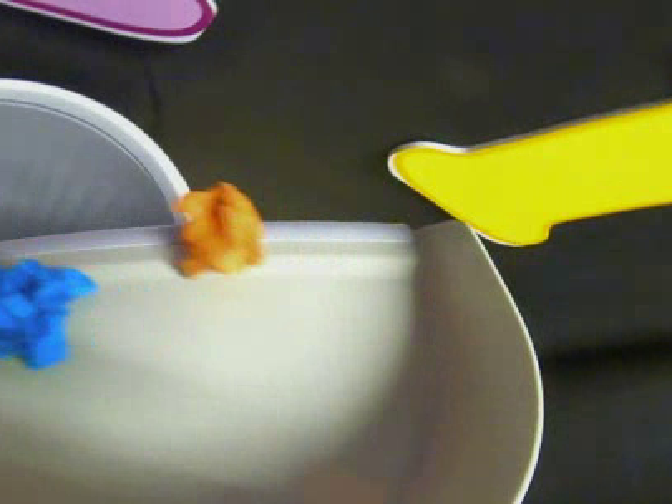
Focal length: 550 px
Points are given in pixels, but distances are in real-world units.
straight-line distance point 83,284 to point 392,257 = 4.5 inches.
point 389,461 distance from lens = 6.4 inches.
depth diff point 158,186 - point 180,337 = 5.5 inches.
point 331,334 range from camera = 7.2 inches.
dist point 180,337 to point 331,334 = 2.1 inches.
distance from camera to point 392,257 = 8.0 inches.
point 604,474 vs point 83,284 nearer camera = Point 83,284.
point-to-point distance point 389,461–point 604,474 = 25.5 inches.
